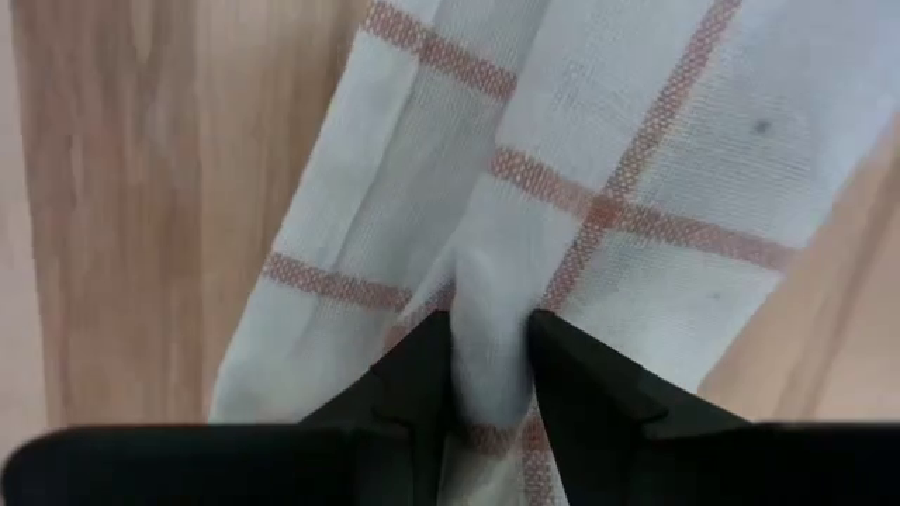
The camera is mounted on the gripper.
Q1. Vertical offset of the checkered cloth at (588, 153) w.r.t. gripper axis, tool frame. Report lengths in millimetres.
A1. 42 mm up.

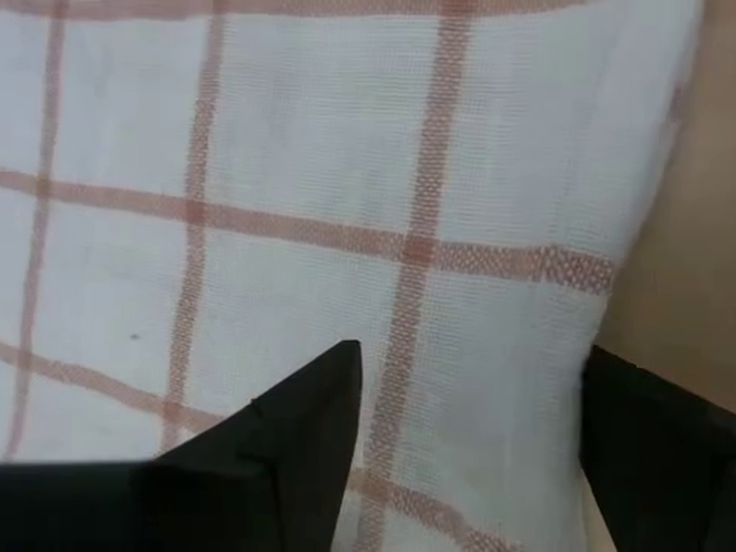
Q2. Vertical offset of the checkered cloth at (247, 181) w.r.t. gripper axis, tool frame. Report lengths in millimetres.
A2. 36 mm up.

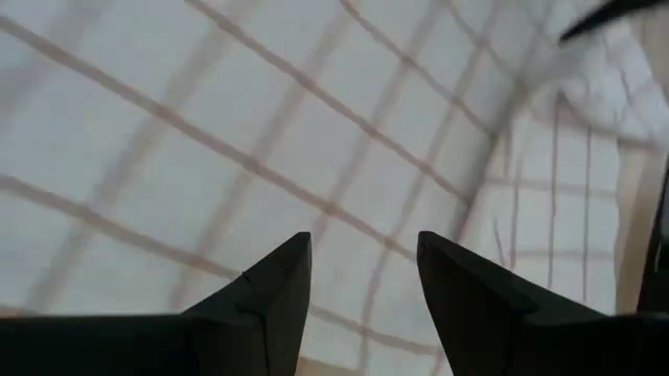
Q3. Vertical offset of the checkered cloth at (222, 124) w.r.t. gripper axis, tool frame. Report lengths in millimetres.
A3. 25 mm up.

